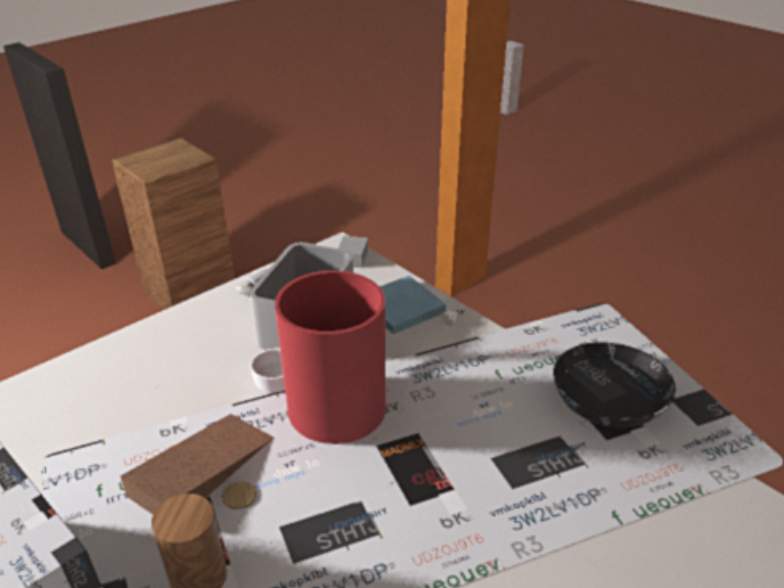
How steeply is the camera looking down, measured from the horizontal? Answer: 35°.
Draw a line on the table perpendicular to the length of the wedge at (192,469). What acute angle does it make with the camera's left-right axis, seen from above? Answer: 35°.
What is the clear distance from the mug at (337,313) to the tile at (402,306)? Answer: 50 millimetres.
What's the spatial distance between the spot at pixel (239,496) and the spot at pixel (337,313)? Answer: 167 millimetres.
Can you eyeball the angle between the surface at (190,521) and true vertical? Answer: 90°.
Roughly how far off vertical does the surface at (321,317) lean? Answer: 0°.
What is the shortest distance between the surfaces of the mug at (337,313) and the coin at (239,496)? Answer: 63 millimetres.
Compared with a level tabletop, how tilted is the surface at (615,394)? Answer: 0°.
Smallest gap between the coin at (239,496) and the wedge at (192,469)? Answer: 7 millimetres.
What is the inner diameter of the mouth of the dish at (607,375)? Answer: 97 millimetres.
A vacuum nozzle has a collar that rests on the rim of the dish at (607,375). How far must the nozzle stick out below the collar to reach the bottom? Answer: 13 millimetres.
